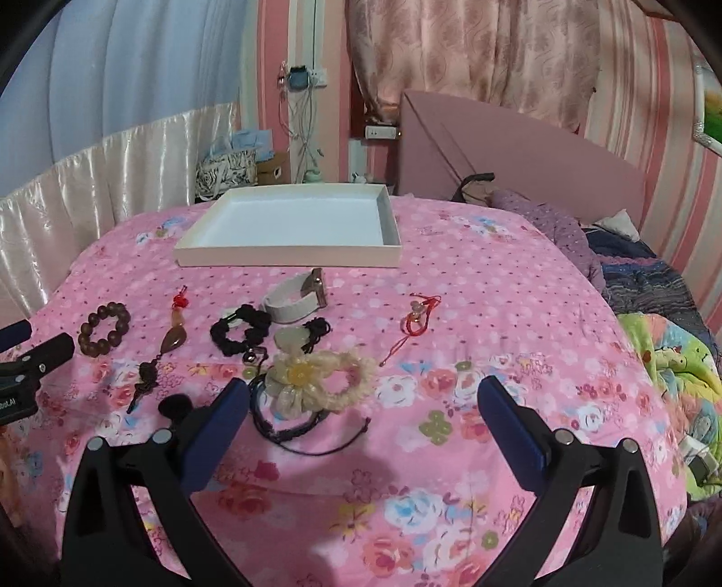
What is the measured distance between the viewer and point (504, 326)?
0.954 feet

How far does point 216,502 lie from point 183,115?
94.0 centimetres

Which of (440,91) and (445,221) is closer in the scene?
(445,221)

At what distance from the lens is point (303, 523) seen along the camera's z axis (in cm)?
14.1

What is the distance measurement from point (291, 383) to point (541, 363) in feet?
0.835

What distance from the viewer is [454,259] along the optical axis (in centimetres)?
38.4

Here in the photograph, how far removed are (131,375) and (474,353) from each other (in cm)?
36.8

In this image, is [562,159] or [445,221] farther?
[562,159]

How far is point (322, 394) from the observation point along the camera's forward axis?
19.2 centimetres

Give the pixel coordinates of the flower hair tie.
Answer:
(316, 377)

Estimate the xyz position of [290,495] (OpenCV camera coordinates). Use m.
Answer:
(-0.050, 0.141, 0.156)

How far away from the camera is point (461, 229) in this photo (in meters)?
0.448

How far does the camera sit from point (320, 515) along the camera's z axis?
147 millimetres

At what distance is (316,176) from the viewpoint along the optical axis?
1236 mm

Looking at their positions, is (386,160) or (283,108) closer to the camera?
(283,108)

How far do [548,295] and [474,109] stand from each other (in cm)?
116.7

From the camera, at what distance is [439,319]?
0.300 m

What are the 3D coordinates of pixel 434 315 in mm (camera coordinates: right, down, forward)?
(82, 21, 304)
